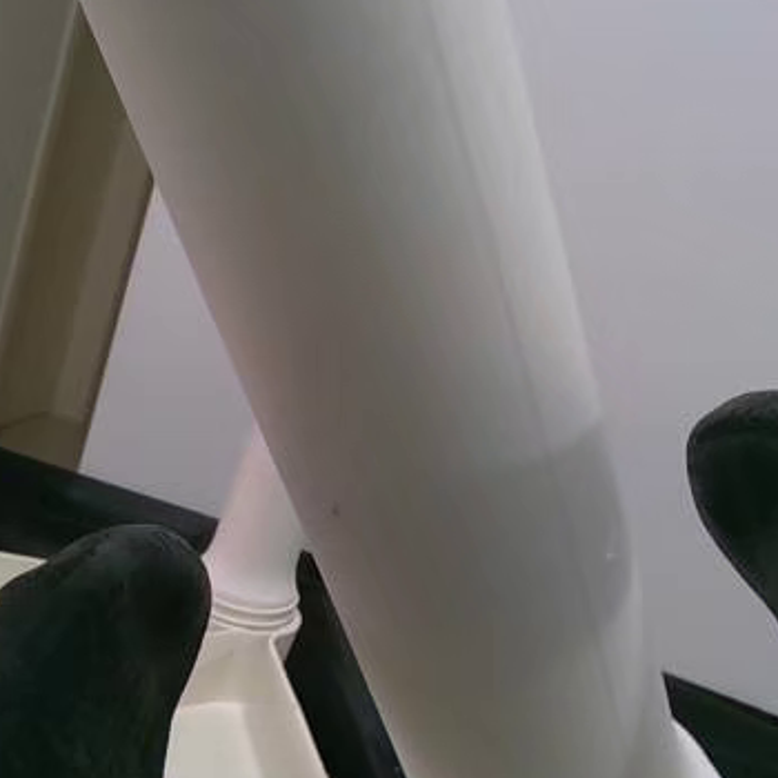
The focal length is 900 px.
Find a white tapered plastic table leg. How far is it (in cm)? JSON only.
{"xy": [316, 70], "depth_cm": 6.9}
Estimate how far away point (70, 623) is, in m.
0.08
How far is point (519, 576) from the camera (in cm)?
8.6
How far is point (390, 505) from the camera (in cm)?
8.3
